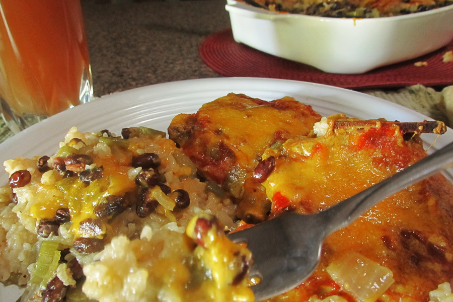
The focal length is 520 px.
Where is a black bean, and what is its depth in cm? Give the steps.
Position in the image: (110, 207)
Edges: (94, 213), (125, 201)
Apparent size = √((125 - 94)² + (213 - 201)²) = 33 px
Actual size ≈ 1.3 cm
Distance = focal length × actual size / apparent size = 520 × 1.3 / 33 = 20.5 cm
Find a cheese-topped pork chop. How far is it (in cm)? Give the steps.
Position in the image: (240, 141)
Edges: (195, 164), (311, 108)
Apparent size = √((311 - 195)² + (164 - 108)²) = 129 px
Actual size ≈ 5.9 cm
Distance = focal length × actual size / apparent size = 520 × 5.9 / 129 = 23.8 cm
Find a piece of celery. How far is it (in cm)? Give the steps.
Position in the image: (46, 262)
Edges: (40, 283), (53, 241)
Apparent size = √((53 - 40)² + (283 - 241)²) = 44 px
Actual size ≈ 1.7 cm
Distance = focal length × actual size / apparent size = 520 × 1.7 / 44 = 20.1 cm
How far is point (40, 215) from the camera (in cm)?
20.5
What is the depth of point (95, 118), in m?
0.283
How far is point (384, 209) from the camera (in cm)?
19.6
